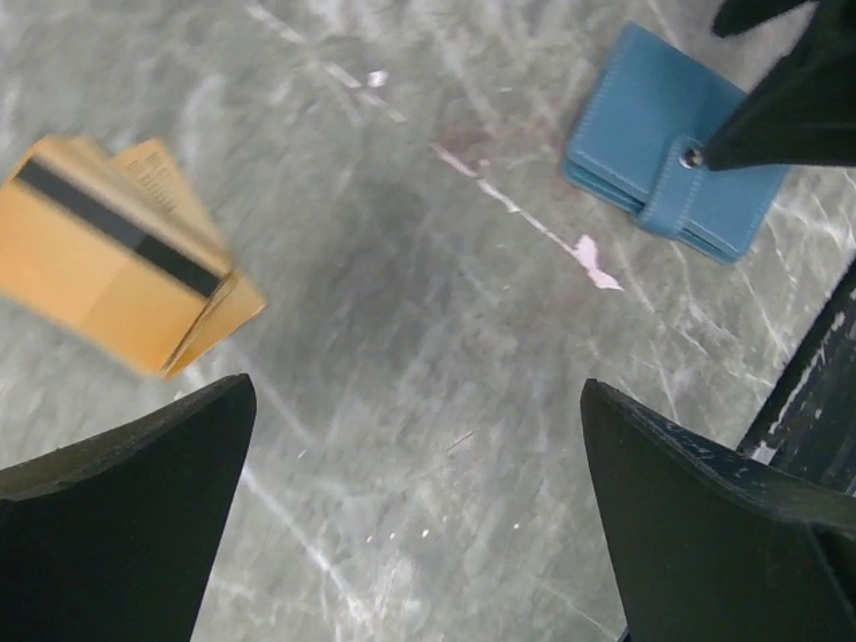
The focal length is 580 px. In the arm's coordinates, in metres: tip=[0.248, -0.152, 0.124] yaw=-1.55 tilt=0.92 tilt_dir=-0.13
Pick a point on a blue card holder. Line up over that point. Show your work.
Blue card holder: pixel (662, 100)
Going straight down, the gripper lands at: (378, 367)
Offset right in the picture ~ 0.130 m
Offset up in the picture ~ 0.125 m
Picture right, in the arm's axes = (cos(yaw), sin(yaw)) = (cos(-1.55), sin(-1.55)) = (0.021, -1.000)
Picture up, in the arm's axes = (-sin(yaw), cos(yaw)) = (1.000, 0.021)
Move = offset right * picture right + offset up * picture up = 0.130 * (0.021, -1.000) + 0.125 * (1.000, 0.021) = (0.128, -0.127) m
New position = tip + move = (0.248, -0.152) + (0.128, -0.127) = (0.376, -0.279) m
Length of the move = sqrt(0.128**2 + (-0.127)**2) = 0.180 m
Already lined up (within 0.02 m)? 0.180 >= 0.02, so no
